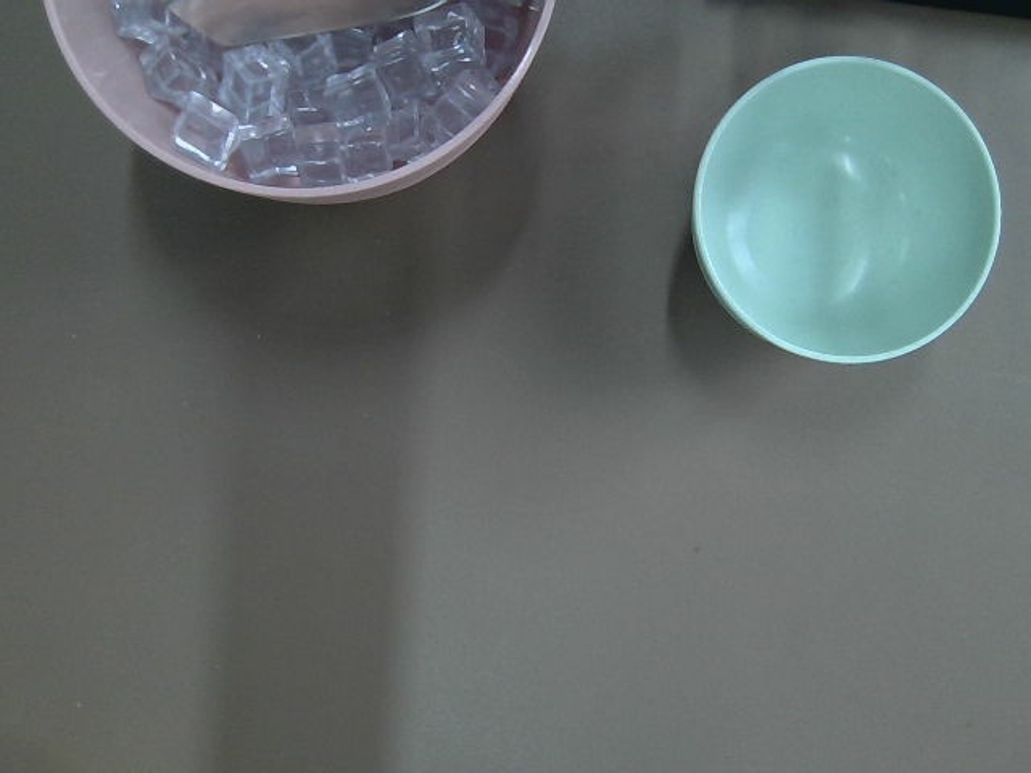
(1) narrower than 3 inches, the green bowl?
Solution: no
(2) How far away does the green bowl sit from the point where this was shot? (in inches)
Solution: 14.6 inches
